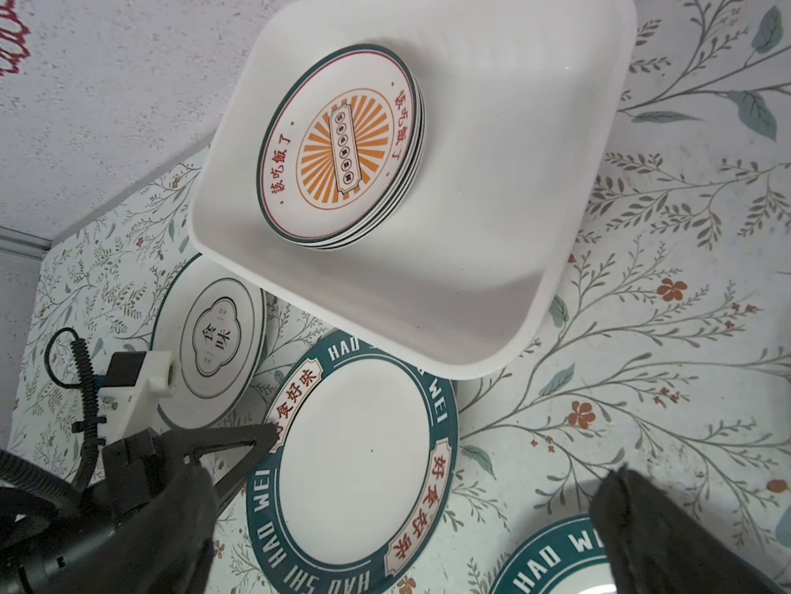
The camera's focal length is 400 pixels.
Prompt: Do you know how far the fingertips are from the emblem plate seen at (211, 343)?
A: 627 mm
B: 408 mm
C: 963 mm
Response: B

